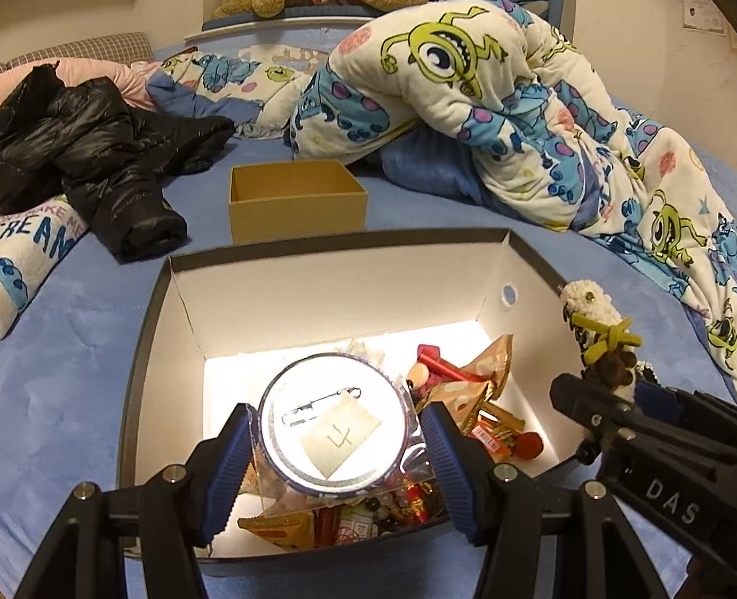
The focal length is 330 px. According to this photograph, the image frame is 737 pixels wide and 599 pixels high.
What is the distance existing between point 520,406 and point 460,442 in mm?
237

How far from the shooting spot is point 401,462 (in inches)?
4.16

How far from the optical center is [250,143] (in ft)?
3.065

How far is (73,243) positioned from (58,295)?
0.165 meters

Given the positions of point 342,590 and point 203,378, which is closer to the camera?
point 342,590

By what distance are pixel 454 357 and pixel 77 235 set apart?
0.672m

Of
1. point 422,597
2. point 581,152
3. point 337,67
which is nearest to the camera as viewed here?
point 422,597

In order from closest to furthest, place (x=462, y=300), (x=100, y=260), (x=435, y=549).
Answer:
(x=435, y=549), (x=462, y=300), (x=100, y=260)

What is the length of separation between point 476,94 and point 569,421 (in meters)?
0.555

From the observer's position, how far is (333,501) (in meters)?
0.094

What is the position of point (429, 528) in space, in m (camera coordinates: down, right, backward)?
(0.084, 0.025, -0.099)

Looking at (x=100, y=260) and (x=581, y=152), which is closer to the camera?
(x=100, y=260)

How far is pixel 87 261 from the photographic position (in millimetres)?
391

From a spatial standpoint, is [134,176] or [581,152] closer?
[134,176]

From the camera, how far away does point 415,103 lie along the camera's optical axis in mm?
504

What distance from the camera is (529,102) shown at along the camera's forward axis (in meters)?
0.545

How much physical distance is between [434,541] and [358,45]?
688 mm

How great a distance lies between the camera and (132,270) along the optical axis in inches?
15.12

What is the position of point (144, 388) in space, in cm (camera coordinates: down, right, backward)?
(4.7, -12.0, -14.2)

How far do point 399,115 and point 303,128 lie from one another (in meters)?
0.220

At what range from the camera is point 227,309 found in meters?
0.257

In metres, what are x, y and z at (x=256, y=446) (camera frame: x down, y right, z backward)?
(0.053, -0.040, -0.105)

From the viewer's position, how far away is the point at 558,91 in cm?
60.5
